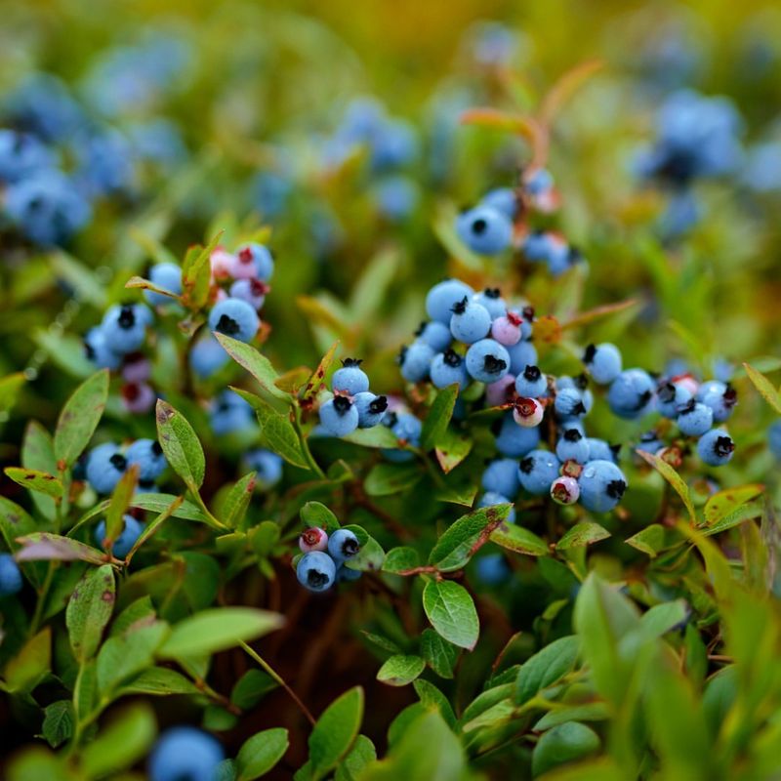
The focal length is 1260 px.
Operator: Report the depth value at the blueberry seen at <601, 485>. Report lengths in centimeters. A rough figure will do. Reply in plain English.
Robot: The estimated depth of the blueberry seen at <601, 485> from the camera is 20 cm.
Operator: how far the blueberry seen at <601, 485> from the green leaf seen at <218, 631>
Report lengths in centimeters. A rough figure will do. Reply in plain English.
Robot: The green leaf seen at <218, 631> lies at a distance from the blueberry seen at <601, 485> of about 7 cm.
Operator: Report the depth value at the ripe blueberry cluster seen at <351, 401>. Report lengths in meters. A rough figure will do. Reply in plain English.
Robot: The distance between the lens and the ripe blueberry cluster seen at <351, 401> is 0.19 m.
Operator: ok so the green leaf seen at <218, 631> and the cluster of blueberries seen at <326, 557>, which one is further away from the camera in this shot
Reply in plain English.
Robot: Between the green leaf seen at <218, 631> and the cluster of blueberries seen at <326, 557>, the one lying at greater depth is the cluster of blueberries.
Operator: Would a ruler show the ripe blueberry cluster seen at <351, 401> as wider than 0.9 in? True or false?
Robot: False.
